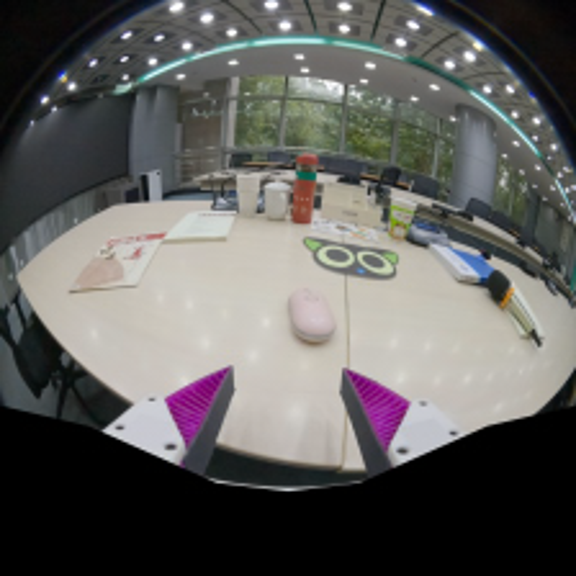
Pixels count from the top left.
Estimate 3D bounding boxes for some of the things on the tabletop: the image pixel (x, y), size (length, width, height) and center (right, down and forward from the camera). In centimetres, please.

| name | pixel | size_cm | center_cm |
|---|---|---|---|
| pink computer mouse | [312, 320] | [8.5, 5.3, 2.9] | [2.9, 4.1, 30.6] |

